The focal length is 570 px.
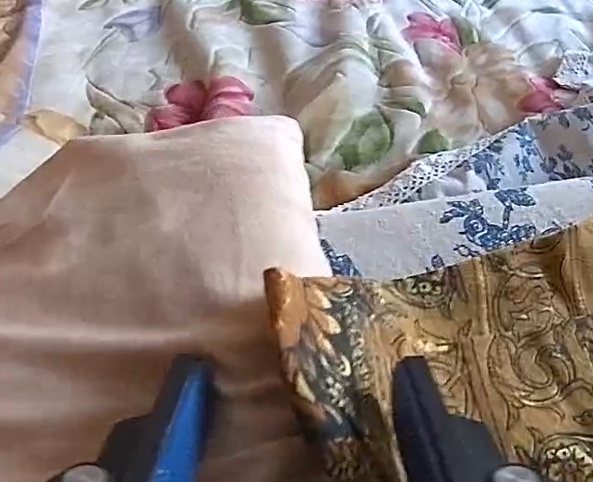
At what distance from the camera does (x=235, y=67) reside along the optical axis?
0.68 metres

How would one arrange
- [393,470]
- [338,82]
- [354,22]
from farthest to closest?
[354,22]
[338,82]
[393,470]

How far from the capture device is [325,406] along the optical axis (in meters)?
0.11

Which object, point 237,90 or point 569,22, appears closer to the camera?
point 237,90

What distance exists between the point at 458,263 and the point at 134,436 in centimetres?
11.9

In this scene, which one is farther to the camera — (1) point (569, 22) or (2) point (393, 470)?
(1) point (569, 22)

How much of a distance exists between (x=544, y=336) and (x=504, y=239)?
0.04 metres

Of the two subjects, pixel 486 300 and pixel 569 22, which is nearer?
pixel 486 300

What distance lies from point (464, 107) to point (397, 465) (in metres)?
0.60

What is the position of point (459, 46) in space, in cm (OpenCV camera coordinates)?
(22.6, -26.9, 73.3)

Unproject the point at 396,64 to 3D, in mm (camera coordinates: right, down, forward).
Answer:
(126, -222, 683)

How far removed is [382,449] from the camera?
0.343 feet

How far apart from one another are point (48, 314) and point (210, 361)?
45 millimetres

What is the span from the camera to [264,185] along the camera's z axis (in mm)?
156

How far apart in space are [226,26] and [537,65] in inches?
17.22

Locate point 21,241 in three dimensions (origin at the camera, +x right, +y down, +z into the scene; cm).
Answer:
(-7.7, 0.0, 14.6)

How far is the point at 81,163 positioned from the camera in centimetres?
15.9

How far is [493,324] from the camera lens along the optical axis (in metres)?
0.16

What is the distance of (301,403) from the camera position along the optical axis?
0.348 feet

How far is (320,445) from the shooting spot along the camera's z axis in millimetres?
103

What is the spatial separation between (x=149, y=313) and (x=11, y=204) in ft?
0.22

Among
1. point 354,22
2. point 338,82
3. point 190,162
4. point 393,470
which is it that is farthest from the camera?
point 354,22

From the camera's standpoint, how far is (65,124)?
592 millimetres
